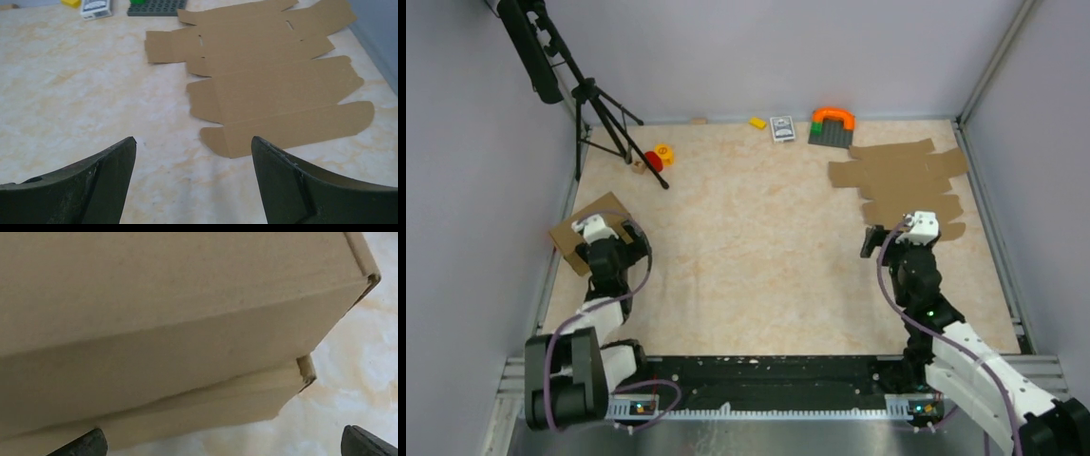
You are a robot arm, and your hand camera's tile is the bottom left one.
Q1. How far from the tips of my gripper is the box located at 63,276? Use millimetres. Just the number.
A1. 80

